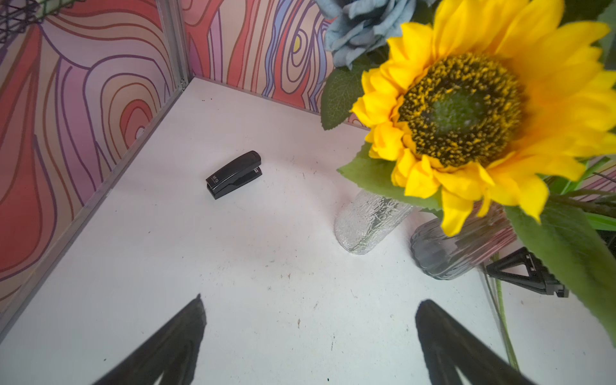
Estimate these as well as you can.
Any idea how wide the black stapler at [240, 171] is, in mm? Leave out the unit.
47
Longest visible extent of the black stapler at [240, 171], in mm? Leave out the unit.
101
